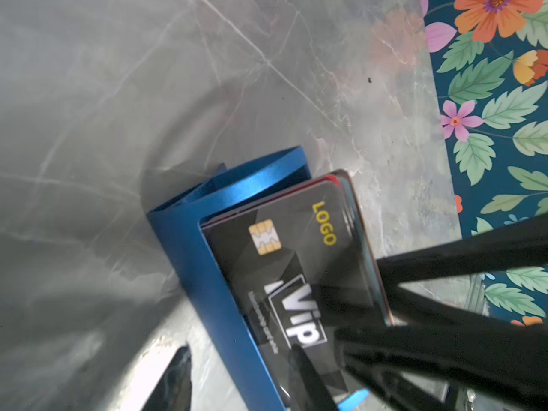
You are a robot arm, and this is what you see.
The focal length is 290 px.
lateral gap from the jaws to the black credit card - right: 1.3 centimetres
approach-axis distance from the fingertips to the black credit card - 1.3 centimetres
